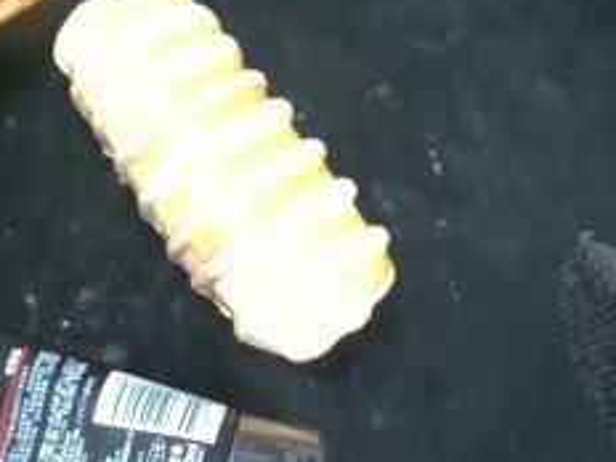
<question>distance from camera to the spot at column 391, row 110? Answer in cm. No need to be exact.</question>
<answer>36 centimetres</answer>
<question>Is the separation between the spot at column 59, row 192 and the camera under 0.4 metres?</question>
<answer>yes</answer>
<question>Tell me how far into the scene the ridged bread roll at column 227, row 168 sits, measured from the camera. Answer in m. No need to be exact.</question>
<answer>0.28 metres</answer>
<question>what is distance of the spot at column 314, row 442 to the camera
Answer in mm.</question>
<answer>241 millimetres</answer>
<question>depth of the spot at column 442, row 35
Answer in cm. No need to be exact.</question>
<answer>38 centimetres</answer>
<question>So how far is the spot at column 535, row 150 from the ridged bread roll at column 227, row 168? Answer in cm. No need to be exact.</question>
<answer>15 centimetres</answer>
